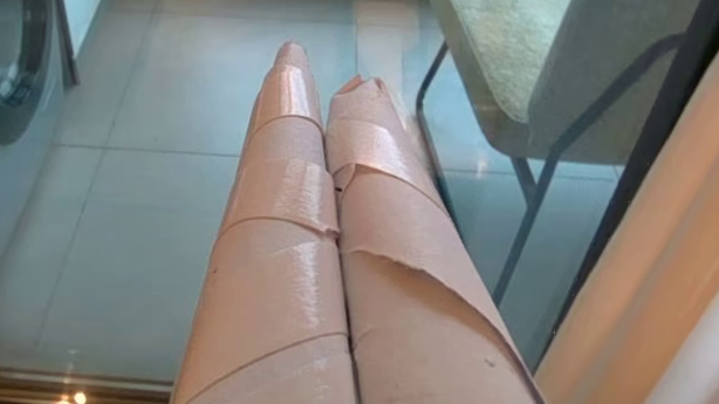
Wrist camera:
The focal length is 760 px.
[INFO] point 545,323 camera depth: 116.5 centimetres
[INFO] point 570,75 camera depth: 82.7 centimetres
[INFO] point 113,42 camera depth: 81.1 centimetres
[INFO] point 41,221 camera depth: 102.9 centimetres
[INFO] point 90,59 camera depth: 82.8 centimetres
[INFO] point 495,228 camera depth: 101.6 centimetres
